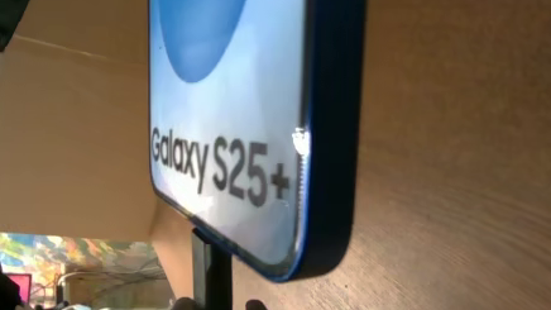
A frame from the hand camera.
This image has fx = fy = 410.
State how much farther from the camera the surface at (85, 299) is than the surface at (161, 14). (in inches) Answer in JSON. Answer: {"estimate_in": 85.5}
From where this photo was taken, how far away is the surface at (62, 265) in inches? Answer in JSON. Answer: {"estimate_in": 93.7}
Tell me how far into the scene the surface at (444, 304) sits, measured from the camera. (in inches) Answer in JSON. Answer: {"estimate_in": 12.1}
